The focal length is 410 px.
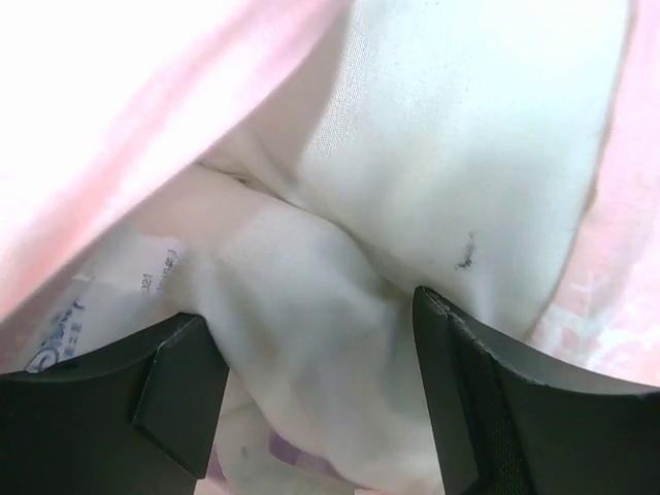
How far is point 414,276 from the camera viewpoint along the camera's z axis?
149mm

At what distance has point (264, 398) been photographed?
0.15 m

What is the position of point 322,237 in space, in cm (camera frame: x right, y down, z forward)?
(-0.3, -0.3, 14.4)

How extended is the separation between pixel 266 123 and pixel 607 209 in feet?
0.40

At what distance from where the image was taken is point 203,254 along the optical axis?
0.14 meters

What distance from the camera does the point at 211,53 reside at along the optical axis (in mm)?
127

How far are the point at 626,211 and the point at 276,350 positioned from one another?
0.13 meters

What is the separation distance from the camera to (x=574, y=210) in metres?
0.14

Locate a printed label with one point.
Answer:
(104, 299)

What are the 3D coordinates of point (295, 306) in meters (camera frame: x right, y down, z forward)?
(-0.013, 0.021, 0.141)

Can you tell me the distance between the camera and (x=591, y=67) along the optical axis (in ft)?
0.44

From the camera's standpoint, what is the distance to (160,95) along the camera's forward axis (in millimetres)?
126

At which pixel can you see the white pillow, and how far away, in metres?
[454, 155], 0.136 metres

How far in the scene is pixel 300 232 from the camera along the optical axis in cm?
14.2

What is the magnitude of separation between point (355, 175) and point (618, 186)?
91 millimetres

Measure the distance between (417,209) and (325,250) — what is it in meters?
0.04
